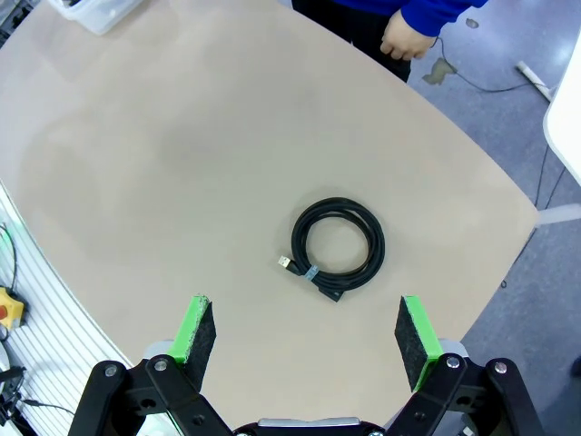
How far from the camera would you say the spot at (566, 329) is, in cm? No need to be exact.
121 centimeters
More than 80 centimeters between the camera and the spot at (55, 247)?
Nope
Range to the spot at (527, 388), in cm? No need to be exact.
120 centimeters
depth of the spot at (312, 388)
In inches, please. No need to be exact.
17 inches
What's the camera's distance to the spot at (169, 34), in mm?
494 millimeters
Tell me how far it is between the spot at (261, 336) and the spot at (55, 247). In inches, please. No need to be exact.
15 inches
